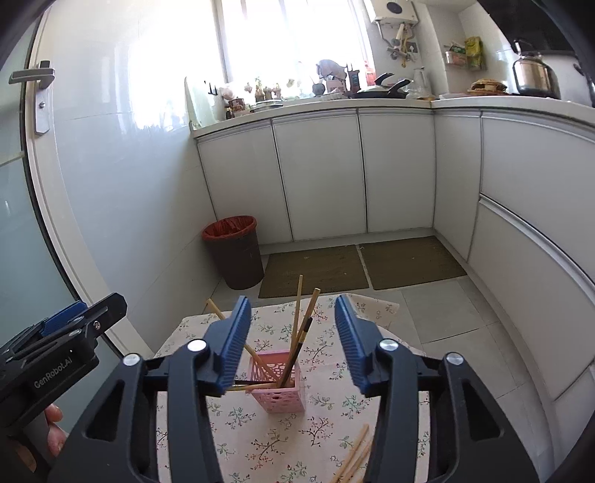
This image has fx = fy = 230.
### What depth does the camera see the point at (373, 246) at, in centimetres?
Along the camera's viewing axis, the point at (373, 246) is 121.4cm out.

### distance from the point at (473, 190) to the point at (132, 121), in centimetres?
The direct distance between the point at (473, 190) and the point at (132, 121) works out to 128.5cm.

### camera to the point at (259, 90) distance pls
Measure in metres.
The point at (259, 90) is at a depth of 1.340m.

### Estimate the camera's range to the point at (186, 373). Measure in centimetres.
The depth of the point at (186, 373) is 5.9cm.

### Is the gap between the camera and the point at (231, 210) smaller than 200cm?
Yes.

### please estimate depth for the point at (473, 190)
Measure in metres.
The point at (473, 190) is at a depth of 0.678m.

